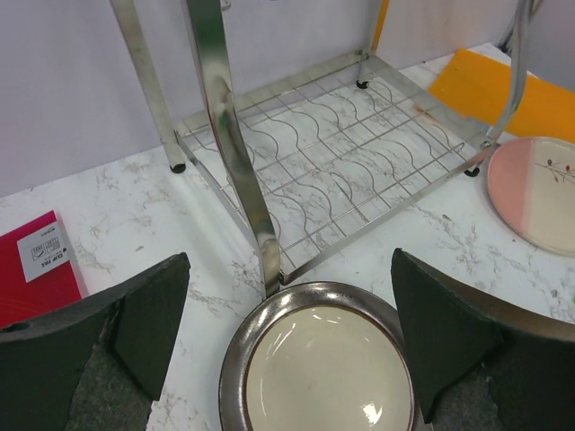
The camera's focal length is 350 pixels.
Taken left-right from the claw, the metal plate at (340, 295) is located 6 cm to the right.
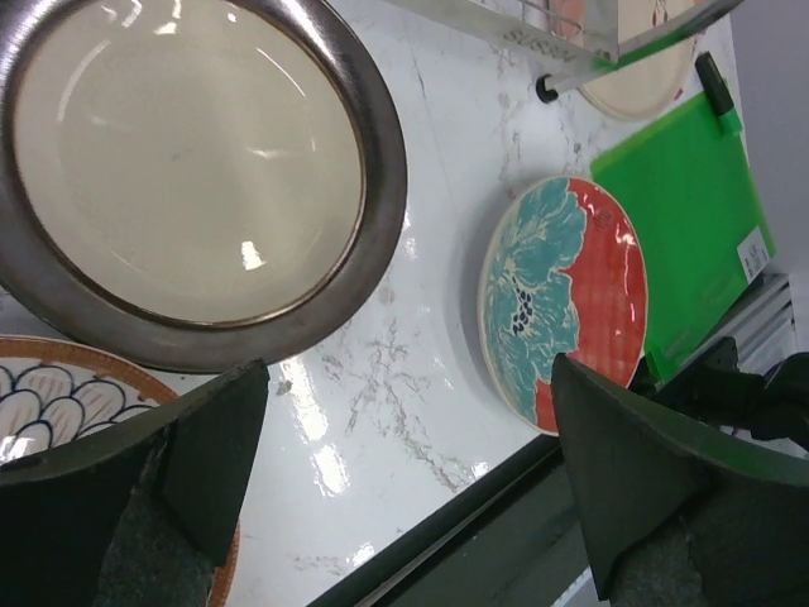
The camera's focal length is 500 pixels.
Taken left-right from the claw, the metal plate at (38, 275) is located 16 cm to the left.
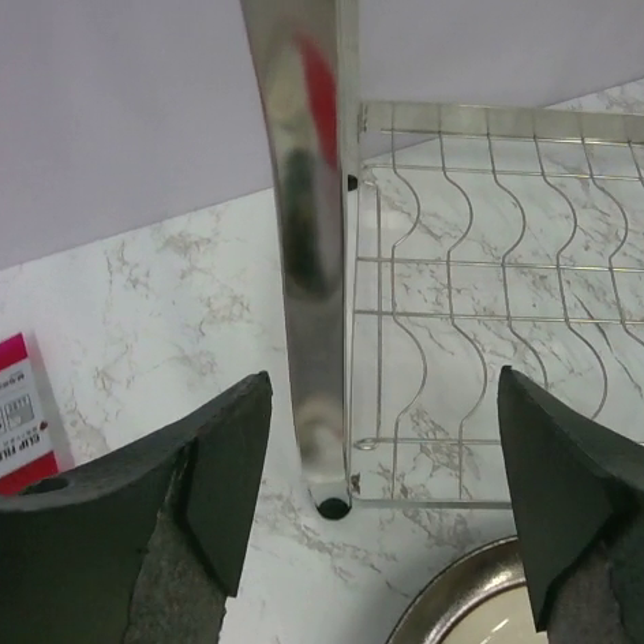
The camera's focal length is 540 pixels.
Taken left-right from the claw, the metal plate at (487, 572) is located 6 cm to the right.
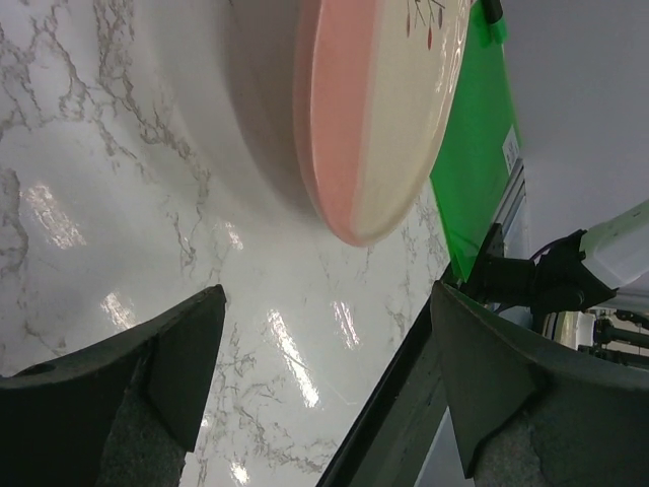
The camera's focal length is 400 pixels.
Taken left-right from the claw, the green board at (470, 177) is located 17 cm to the right.
